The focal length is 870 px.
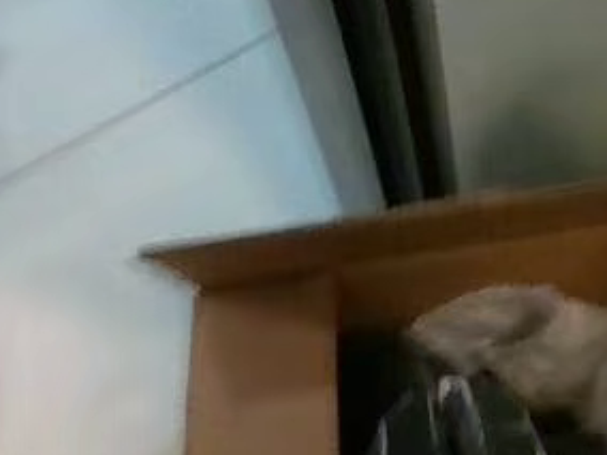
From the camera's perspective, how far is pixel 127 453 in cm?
85.1

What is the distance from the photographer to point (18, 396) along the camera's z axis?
3.004ft

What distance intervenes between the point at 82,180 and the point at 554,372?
2.214ft

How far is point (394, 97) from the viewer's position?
1.561 ft

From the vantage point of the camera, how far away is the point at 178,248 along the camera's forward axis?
1.503ft

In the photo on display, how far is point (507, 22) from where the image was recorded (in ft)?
1.497

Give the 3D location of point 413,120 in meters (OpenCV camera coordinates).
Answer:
(0.061, -0.058, 0.485)

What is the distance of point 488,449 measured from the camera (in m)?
0.078

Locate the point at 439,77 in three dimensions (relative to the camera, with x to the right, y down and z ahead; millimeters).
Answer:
(71, -77, 461)

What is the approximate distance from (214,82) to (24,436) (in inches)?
18.51

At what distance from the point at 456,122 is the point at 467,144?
0.078 feet

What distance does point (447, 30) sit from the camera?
43.9 cm

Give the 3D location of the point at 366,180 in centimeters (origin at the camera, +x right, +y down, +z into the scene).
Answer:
(4.4, -3.1, 60.0)

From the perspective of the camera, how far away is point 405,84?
464 mm

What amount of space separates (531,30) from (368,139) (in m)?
0.115

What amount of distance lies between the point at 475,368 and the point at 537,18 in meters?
0.228

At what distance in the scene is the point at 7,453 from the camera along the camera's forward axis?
883 millimetres
